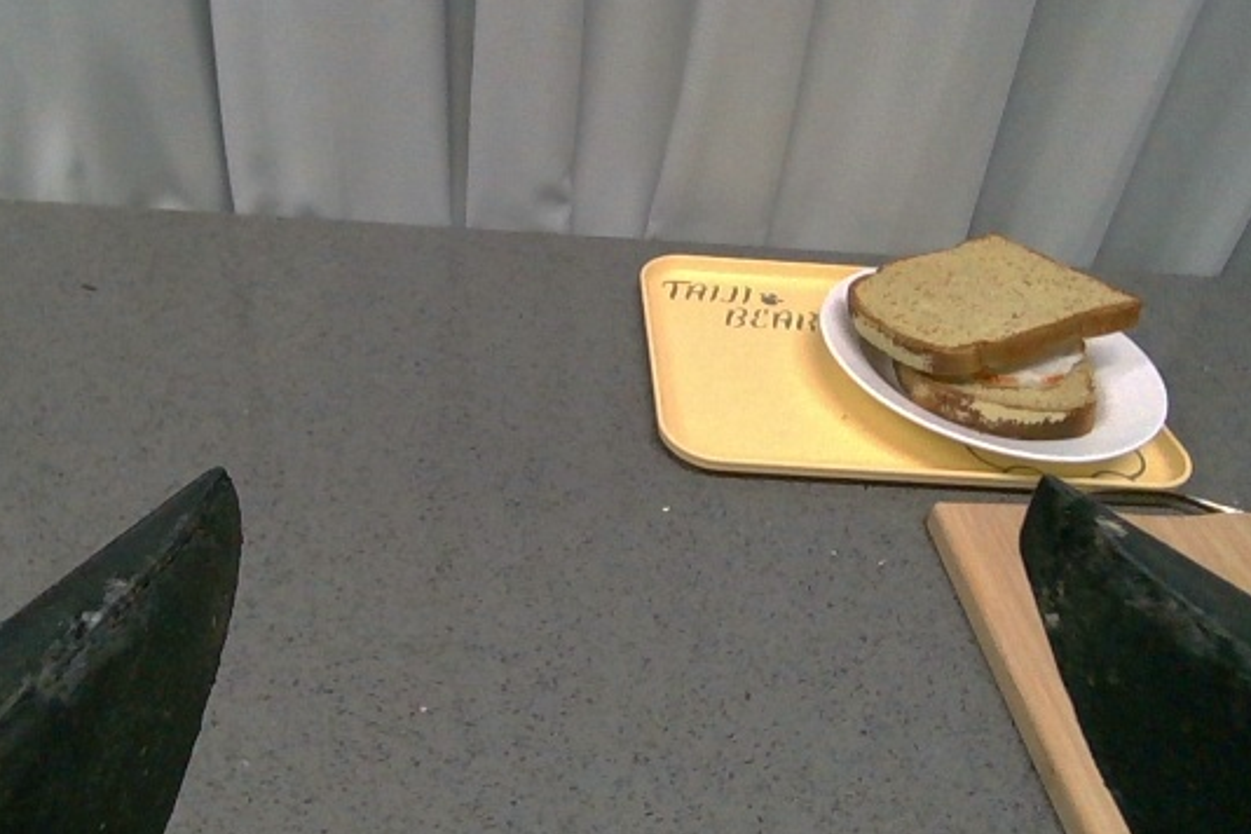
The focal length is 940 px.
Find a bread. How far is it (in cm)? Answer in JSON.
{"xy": [978, 308], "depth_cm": 55.3}
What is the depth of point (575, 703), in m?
0.39
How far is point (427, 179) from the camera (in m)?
0.73
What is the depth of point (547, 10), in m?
0.64
